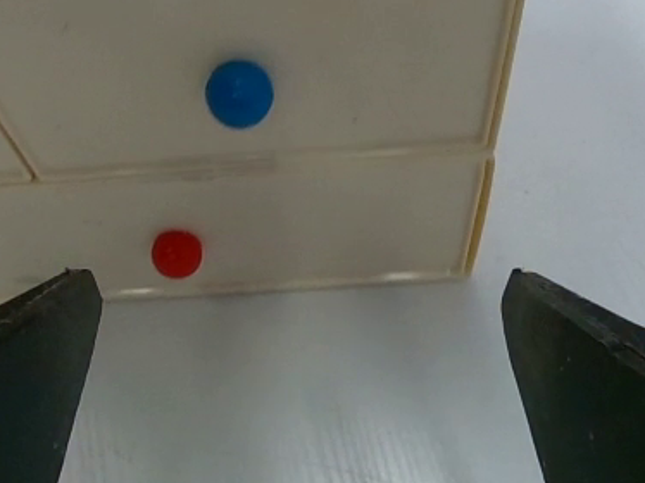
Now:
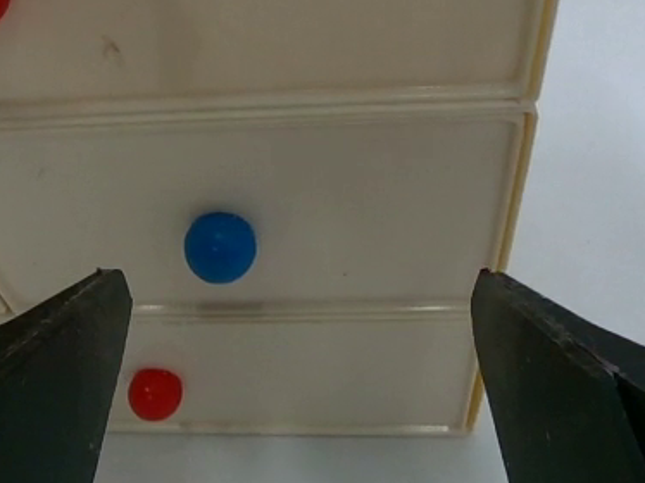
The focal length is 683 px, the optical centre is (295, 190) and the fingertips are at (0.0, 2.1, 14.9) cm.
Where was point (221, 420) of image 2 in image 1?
[238, 279]
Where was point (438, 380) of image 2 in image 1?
[441, 222]
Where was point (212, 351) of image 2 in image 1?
[232, 205]
